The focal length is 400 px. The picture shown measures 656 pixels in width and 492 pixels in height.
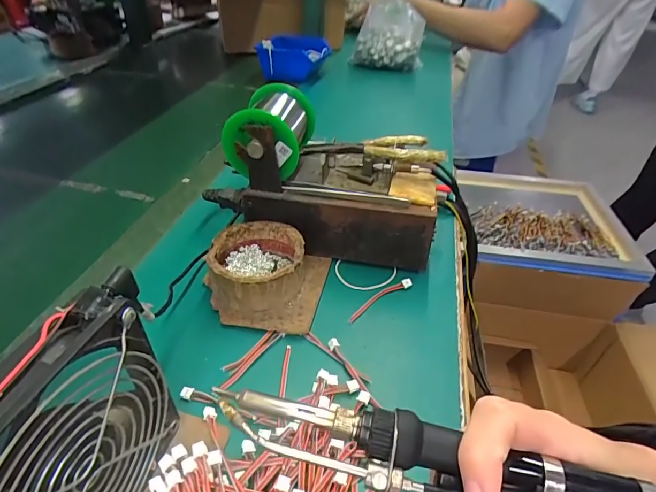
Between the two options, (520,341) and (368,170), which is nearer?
(368,170)

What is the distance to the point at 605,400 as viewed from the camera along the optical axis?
995mm

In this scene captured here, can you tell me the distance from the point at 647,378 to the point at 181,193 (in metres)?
1.13

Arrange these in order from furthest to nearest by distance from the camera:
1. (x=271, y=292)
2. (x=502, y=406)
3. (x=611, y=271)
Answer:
(x=611, y=271) → (x=271, y=292) → (x=502, y=406)

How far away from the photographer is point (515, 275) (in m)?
0.97

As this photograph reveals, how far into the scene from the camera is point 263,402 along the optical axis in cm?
17.5

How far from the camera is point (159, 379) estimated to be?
232mm

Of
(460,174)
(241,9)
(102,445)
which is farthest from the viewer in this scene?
(460,174)

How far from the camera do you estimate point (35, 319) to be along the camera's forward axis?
0.34 m

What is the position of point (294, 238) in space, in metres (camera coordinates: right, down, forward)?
(-0.031, -0.007, 0.368)

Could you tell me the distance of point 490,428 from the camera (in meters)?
0.16

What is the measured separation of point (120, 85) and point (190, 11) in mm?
379

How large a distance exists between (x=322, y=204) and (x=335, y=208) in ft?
0.04

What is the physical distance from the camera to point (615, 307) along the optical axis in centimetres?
100.6

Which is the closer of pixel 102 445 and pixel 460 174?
pixel 102 445

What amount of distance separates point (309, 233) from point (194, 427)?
19.2cm

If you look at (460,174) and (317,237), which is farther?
(460,174)

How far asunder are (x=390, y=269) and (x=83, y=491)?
291 millimetres

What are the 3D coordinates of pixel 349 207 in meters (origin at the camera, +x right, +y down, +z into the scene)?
(0.019, -0.035, 0.363)

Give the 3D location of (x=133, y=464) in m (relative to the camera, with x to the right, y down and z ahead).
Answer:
(-0.106, 0.119, 0.220)

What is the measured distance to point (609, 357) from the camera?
102.4 centimetres

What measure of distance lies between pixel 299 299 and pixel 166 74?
108.6cm

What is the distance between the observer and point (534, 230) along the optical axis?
1.09 meters
